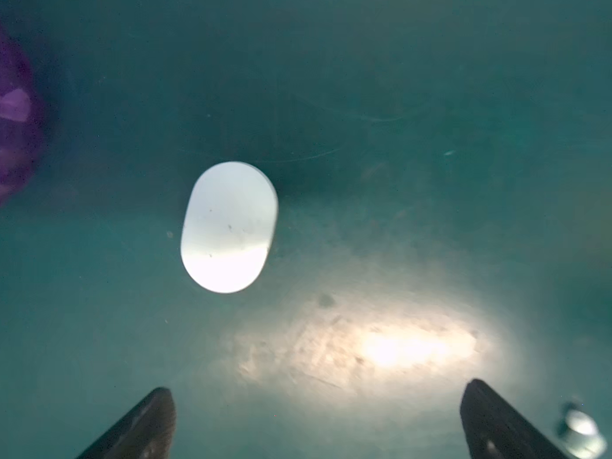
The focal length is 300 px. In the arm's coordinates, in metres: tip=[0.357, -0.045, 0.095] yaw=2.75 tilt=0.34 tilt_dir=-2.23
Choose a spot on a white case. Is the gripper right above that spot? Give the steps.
White case: pixel (228, 227)
Spot straight below the gripper: (300, 294)
Error right in the image ≈ -0.035 m
Error up in the image ≈ 0.042 m
Image right, in the arm's axes = (cos(yaw), sin(yaw)) = (cos(2.75), sin(2.75)) = (-0.924, 0.382)
Image up, in the arm's axes = (-sin(yaw), cos(yaw)) = (-0.382, -0.924)
Move = error right × image right + error up × image up = -0.035 × (-0.924, 0.382) + 0.042 × (-0.382, -0.924) = (0.016, -0.052) m
Goal = tip + move = (0.357, -0.045) + (0.016, -0.052) = (0.373, -0.097) m
Length of the move = √(0.016² + (-0.052)²) = 0.054 m
Lined up (within 0.02 m)? 0.054 ≥ 0.02, so no
